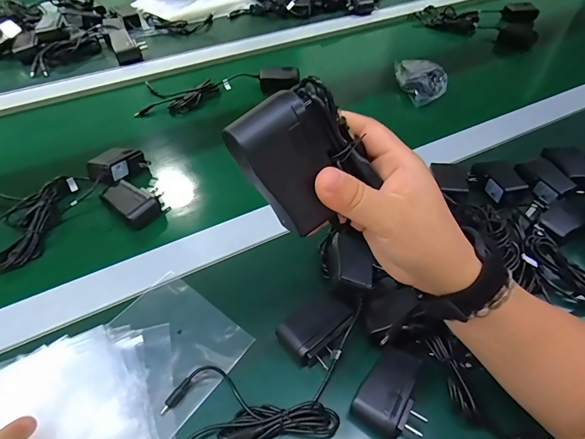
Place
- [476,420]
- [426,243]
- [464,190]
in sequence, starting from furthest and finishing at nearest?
[464,190] > [476,420] > [426,243]

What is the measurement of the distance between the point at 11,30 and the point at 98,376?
0.76m

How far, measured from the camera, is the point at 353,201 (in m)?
0.20

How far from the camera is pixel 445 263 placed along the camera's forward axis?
21.1 centimetres

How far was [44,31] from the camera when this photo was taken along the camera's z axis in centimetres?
71.9

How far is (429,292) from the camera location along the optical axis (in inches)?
9.42

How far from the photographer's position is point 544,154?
19.51 inches

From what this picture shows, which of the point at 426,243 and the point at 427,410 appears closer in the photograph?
the point at 426,243

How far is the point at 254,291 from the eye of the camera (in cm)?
47.3

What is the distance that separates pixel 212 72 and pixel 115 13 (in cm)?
24.2

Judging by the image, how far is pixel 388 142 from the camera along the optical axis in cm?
21.7

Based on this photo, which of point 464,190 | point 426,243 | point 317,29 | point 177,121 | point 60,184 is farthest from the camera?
point 317,29

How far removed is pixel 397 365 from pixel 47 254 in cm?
67.8

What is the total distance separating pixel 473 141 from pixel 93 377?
1330mm

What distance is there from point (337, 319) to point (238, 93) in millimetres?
494

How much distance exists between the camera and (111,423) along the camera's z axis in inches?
12.90

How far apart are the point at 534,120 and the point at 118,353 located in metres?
1.19

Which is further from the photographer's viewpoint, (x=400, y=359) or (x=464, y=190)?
(x=464, y=190)

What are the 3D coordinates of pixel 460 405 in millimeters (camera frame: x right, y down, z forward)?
(147, 162, 310)

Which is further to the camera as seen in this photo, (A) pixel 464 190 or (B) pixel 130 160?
(B) pixel 130 160

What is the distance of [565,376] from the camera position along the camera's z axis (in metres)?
0.25

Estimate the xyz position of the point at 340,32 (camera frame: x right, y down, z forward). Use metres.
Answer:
(0.119, -0.457, 0.900)

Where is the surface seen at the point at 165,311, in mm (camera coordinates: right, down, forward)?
(-133, 97, 396)
